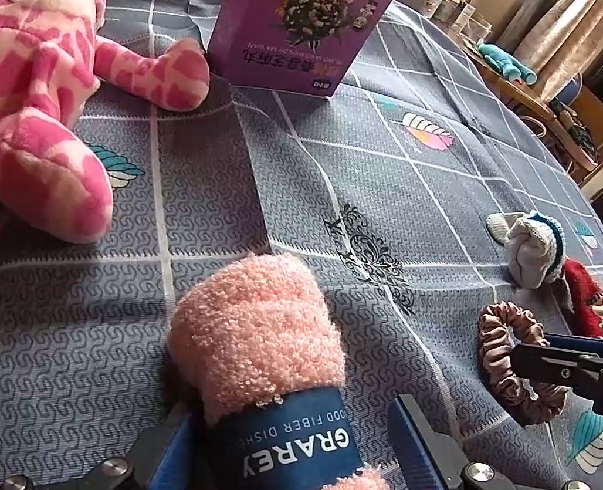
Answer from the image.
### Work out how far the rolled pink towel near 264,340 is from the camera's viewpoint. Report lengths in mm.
94 mm

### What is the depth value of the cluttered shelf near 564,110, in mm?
1307 mm

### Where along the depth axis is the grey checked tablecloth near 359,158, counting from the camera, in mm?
254 mm

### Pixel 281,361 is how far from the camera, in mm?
91 mm

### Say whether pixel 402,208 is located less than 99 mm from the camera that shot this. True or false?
False

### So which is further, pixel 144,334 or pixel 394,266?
Pixel 394,266

